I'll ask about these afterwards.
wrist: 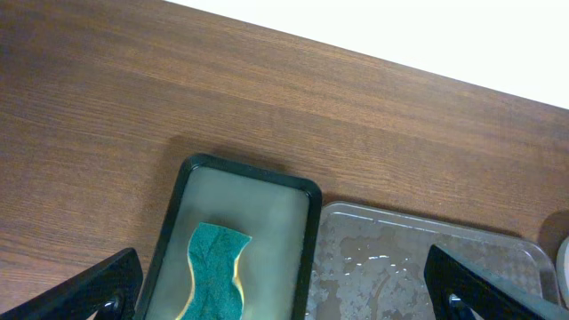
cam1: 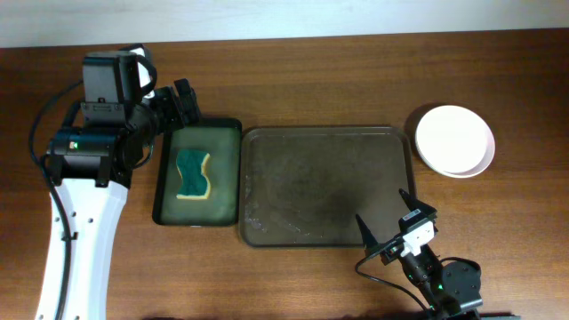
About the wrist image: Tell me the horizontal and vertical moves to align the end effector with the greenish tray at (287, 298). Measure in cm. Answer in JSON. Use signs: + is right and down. {"right_cm": 0.2, "down_cm": 24.9}
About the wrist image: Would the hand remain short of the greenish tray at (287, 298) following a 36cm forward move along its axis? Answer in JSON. {"value": false}
